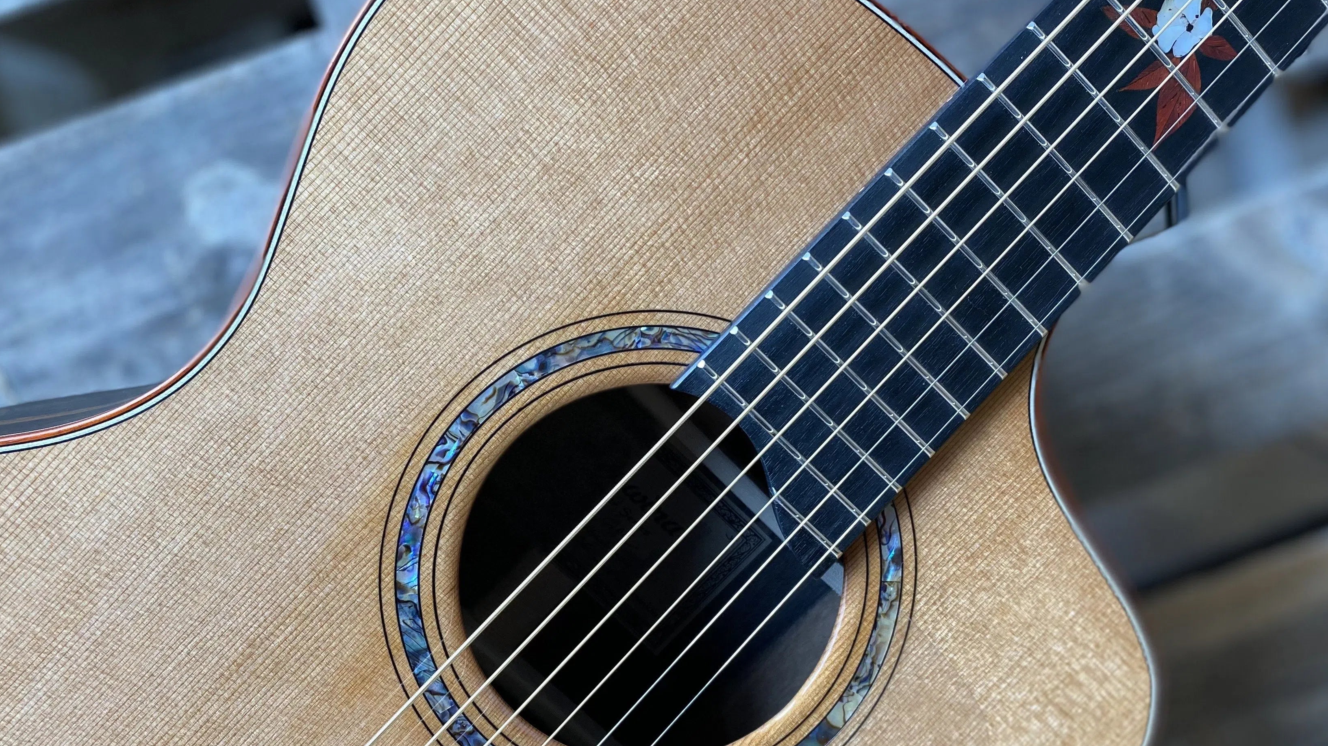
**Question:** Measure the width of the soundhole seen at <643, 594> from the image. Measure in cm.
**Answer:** About 9.6 centimetres

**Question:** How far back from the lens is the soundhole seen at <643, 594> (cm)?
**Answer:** About 43.1 centimetres

